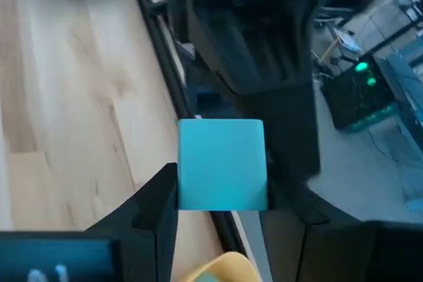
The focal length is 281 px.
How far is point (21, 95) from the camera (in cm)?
32.6
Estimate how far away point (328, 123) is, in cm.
227.8
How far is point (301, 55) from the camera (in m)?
0.11
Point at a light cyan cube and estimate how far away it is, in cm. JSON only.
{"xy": [223, 163], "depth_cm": 9.4}
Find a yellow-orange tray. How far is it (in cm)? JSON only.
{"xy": [223, 267], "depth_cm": 30.1}
